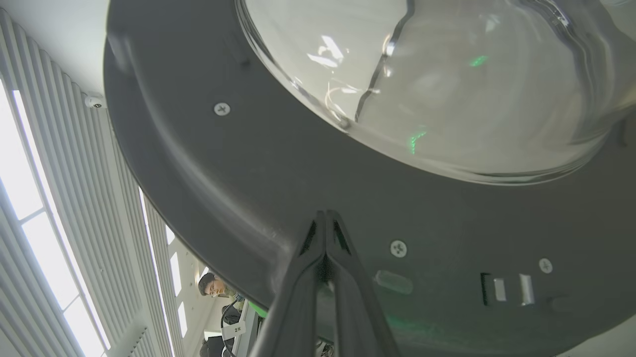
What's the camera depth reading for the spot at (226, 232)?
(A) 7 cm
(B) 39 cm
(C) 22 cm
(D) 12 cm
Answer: (D)
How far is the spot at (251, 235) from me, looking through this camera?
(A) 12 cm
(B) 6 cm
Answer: (A)
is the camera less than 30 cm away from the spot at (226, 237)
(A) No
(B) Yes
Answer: (B)
